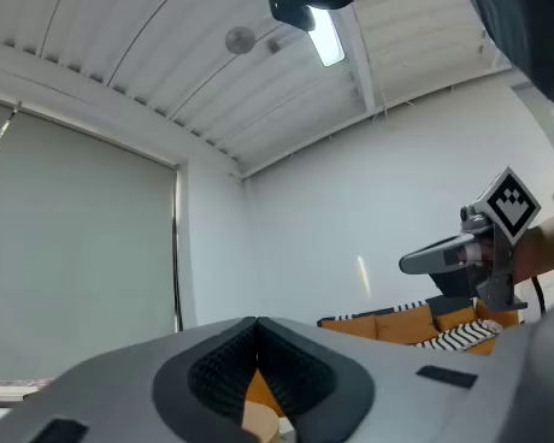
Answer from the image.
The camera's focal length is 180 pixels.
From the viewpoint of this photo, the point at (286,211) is 2.39 m away.
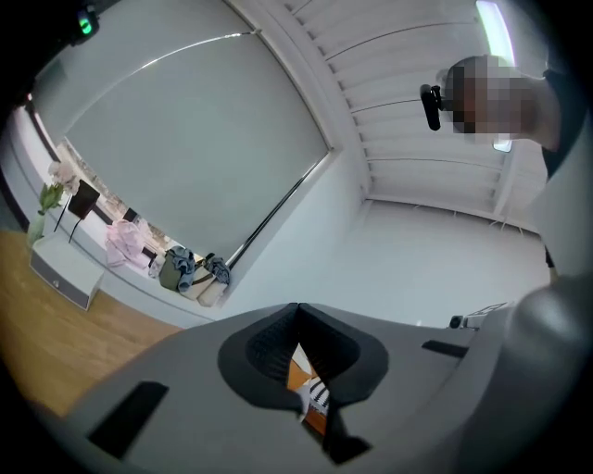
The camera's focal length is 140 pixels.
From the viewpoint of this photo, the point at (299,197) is 1.35 m away.
